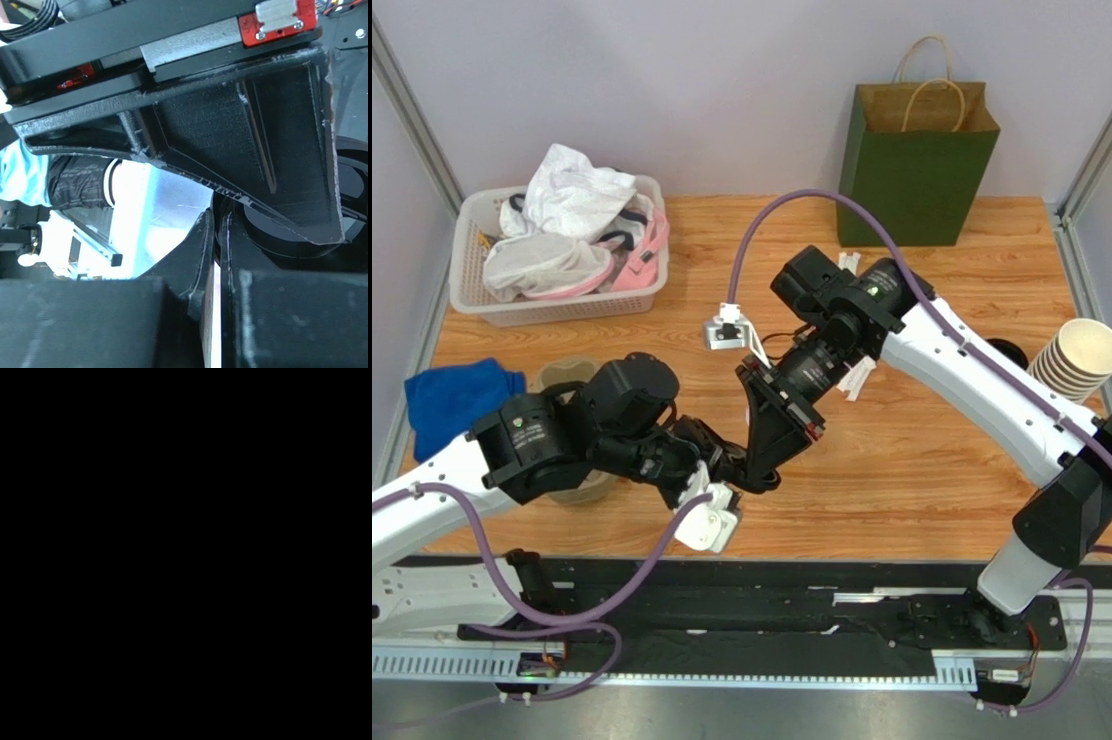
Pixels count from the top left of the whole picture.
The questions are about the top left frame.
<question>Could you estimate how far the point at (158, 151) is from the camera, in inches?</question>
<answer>The camera is 4.1 in from the point at (158, 151).</answer>
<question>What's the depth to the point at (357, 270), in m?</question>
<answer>Estimated at 0.147 m.</answer>
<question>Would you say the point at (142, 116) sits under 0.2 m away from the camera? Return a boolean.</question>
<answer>true</answer>
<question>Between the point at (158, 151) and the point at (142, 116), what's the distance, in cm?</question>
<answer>approx 1.2 cm</answer>
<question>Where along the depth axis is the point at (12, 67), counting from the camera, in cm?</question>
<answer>Maybe 8.9 cm.</answer>
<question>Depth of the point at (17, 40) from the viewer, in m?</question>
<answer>It's about 0.086 m away.</answer>
